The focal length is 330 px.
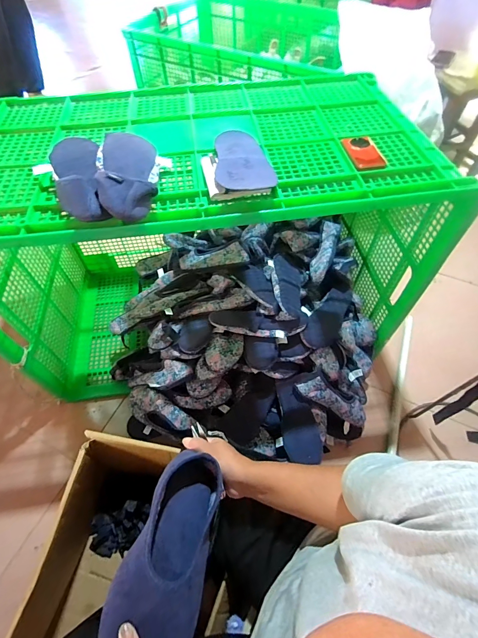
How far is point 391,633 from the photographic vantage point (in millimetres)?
112

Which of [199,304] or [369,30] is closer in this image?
[199,304]

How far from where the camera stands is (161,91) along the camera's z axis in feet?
2.80

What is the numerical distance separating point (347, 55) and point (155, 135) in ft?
3.00

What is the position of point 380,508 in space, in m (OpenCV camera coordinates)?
(0.138, 0.184, 0.321)

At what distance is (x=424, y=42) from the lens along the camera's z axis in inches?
43.17

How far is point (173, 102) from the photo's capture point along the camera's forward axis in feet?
2.71

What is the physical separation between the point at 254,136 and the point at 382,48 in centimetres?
80.7

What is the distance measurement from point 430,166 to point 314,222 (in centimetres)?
46.1

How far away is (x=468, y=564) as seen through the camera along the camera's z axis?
211 mm

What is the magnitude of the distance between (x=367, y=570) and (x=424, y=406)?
0.85 metres

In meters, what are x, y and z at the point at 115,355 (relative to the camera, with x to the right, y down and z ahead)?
(-0.425, 0.128, 1.138)

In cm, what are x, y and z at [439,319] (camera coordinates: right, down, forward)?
(91.5, 0.3, 150.6)

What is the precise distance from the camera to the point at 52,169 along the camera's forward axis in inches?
24.24

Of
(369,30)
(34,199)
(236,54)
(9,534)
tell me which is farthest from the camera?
(236,54)

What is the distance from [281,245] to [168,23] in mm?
1453

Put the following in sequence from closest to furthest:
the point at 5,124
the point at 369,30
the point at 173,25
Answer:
the point at 5,124, the point at 369,30, the point at 173,25

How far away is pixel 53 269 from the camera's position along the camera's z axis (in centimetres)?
103.9

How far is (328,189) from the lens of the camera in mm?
621

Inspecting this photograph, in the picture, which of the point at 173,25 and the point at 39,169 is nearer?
the point at 39,169

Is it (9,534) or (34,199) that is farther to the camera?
(9,534)

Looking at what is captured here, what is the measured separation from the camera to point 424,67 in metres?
1.12

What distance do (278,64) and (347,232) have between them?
2.317ft
